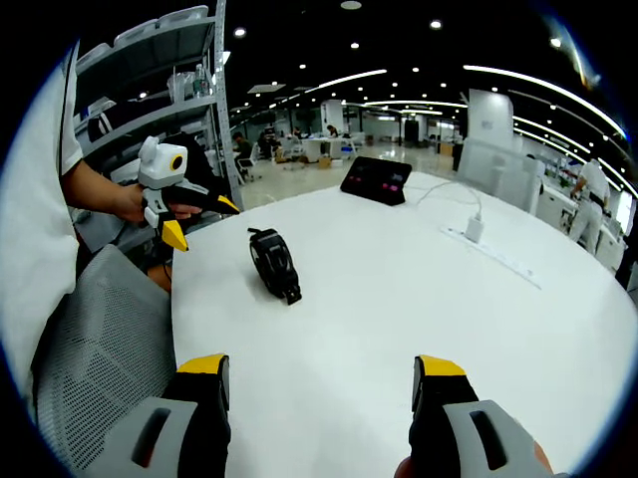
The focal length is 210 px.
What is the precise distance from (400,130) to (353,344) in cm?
581.0

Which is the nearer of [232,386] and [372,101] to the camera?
[232,386]

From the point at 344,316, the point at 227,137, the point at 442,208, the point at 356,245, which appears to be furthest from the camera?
the point at 227,137

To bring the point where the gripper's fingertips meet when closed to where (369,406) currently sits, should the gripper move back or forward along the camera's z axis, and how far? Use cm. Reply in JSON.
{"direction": "forward", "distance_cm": 3.5}

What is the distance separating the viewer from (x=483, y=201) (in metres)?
0.559

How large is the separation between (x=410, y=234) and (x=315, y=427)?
0.390m

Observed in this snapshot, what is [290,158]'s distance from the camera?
4.612 m

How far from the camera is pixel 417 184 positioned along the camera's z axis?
28.83 inches

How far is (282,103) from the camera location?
4.725 meters

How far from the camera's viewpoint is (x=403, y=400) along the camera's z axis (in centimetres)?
16.0

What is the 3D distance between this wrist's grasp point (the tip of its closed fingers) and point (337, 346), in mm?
109

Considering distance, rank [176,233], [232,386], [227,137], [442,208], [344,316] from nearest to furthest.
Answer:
[232,386], [176,233], [344,316], [442,208], [227,137]

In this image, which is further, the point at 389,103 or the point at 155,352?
the point at 389,103

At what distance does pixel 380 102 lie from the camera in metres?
4.528

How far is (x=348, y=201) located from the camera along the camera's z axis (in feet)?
2.025

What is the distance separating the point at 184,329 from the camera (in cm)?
25.8

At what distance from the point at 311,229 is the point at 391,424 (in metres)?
0.415

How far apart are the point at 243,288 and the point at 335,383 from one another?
0.217m

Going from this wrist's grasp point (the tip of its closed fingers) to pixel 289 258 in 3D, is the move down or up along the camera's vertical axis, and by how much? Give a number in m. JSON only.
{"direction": "up", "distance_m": 0.054}

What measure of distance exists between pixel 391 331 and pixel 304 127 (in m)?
6.056

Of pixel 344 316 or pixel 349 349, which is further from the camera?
pixel 344 316

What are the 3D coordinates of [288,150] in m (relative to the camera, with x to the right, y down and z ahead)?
(-0.809, -2.508, 4.698)

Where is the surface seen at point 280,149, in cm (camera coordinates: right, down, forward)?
(-100.1, -252.5, 465.2)

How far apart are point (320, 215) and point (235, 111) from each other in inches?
236.37

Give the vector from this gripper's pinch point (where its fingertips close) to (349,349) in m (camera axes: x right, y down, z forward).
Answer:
(0.027, 0.046, 0.094)

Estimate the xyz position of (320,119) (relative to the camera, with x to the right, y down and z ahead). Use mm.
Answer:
(-32, -3694, 5017)

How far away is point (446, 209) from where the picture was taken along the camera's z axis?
51.6cm
